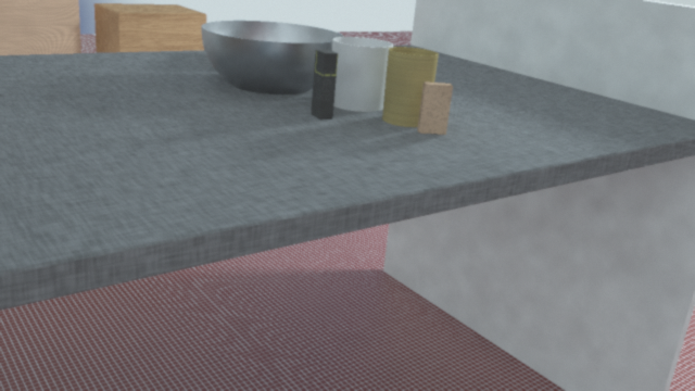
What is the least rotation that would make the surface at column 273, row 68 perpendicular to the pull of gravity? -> 68°
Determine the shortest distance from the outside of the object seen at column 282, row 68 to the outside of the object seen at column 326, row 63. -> 6.8 cm
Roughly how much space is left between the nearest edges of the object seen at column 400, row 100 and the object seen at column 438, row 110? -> 1.5 cm
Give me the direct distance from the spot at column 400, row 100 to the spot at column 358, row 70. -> 8.6 cm
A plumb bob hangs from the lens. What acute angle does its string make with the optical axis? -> 69°
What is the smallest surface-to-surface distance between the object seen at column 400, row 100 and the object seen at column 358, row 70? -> 2.2 cm
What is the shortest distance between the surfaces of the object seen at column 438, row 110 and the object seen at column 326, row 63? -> 11.5 cm
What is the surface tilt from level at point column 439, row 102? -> 90°
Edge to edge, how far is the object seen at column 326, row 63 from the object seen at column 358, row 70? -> 4.4 cm
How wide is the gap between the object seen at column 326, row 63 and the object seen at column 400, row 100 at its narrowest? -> 7.0 cm
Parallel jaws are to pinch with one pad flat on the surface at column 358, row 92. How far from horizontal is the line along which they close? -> 2°
